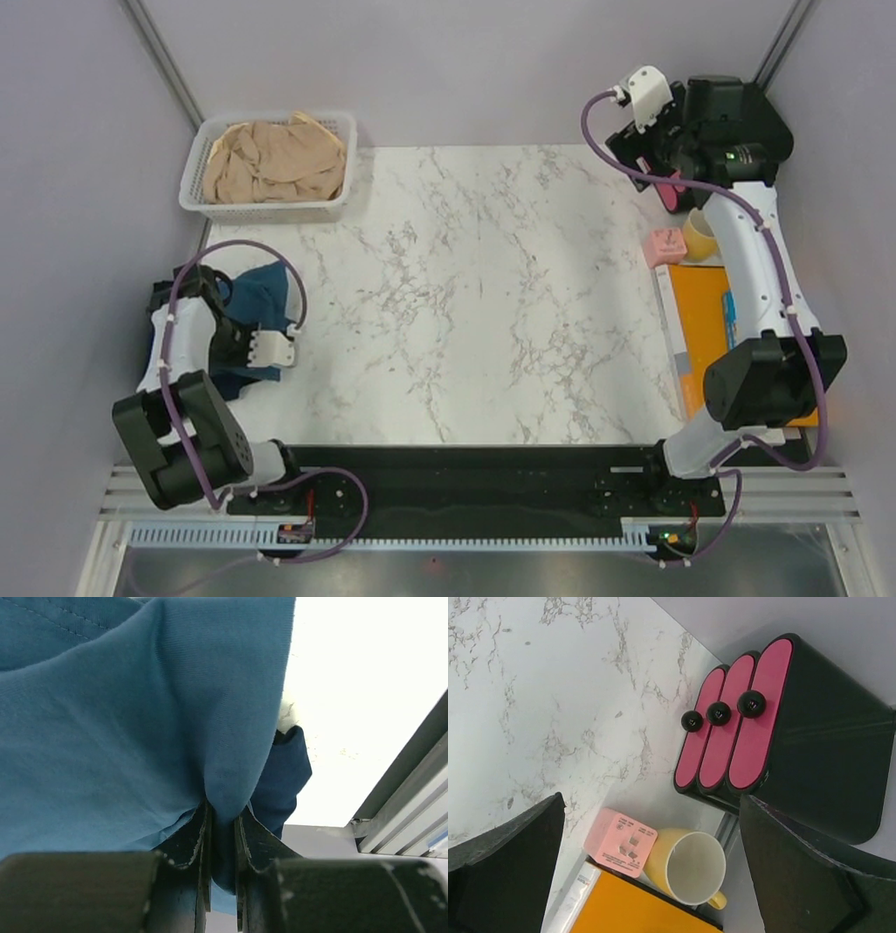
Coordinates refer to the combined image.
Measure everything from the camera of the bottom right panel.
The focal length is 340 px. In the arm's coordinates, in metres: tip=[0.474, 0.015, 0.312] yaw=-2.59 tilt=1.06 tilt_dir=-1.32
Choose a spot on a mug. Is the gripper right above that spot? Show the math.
Mug: pixel (691, 867)
Spot straight below the gripper: (538, 799)
Error right in the image ~ 0.174 m
Error up in the image ~ -0.084 m
Image right, in the arm's axes = (cos(yaw), sin(yaw)) = (cos(-2.59), sin(-2.59)) = (-0.852, -0.524)
Image up, in the arm's axes = (-sin(yaw), cos(yaw)) = (0.524, -0.852)
Move = error right * image right + error up * image up = 0.174 * (-0.852, -0.524) + (-0.084) * (0.524, -0.852) = (-0.192, -0.020) m
New position = tip + move = (0.474, 0.015) + (-0.192, -0.020) = (0.282, -0.005) m
Distance to move = sqrt((-0.192)**2 + (-0.020)**2) = 0.193 m
Lined up (within 0.02 m)? 0.193 >= 0.02, so no
